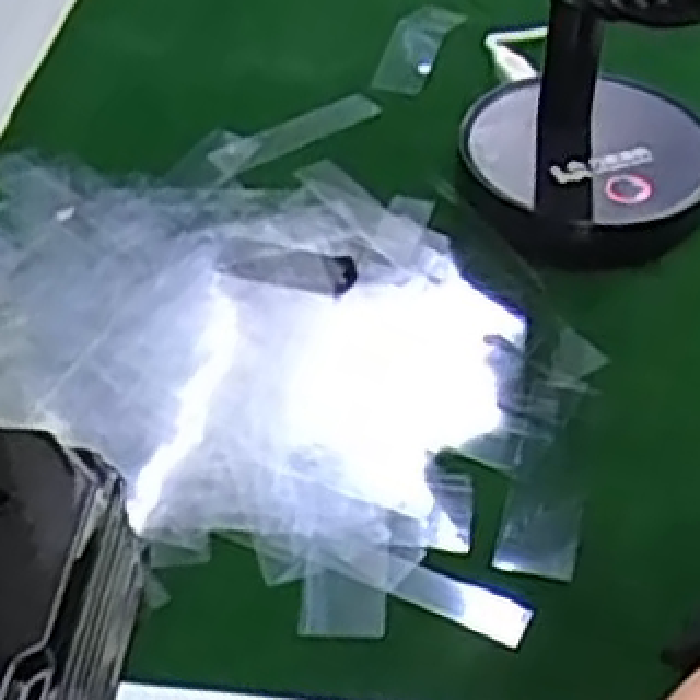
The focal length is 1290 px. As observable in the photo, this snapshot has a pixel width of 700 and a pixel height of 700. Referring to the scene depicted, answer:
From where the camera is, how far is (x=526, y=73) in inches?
19.02

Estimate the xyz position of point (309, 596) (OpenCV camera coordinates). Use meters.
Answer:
(-0.010, 0.064, 0.338)

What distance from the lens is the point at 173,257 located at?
1.424 ft

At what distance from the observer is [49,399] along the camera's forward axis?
38.4 cm

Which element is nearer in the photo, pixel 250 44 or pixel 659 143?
pixel 659 143

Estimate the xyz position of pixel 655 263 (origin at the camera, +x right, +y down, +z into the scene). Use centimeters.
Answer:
(10.4, -2.9, 43.2)

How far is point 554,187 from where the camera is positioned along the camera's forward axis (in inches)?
17.04

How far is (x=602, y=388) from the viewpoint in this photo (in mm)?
390

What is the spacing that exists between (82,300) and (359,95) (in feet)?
0.501

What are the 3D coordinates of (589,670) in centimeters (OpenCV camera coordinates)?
(6.0, 8.0, 31.8)

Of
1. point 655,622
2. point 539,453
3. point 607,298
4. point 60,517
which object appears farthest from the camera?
point 607,298

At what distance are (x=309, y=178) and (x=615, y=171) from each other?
0.110 metres

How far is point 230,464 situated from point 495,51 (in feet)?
0.727

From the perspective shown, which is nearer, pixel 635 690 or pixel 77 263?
pixel 635 690

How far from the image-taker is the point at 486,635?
1.085 ft

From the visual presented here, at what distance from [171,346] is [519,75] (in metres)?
0.178

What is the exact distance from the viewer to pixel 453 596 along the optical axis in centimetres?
33.7

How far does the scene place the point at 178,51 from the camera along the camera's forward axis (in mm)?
527

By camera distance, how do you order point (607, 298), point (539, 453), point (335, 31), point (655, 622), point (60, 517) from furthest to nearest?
point (335, 31), point (607, 298), point (539, 453), point (655, 622), point (60, 517)

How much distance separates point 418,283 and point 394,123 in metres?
0.100

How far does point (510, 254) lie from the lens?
0.428 meters

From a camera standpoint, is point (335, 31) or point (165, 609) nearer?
point (165, 609)

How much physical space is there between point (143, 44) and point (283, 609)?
0.284 metres
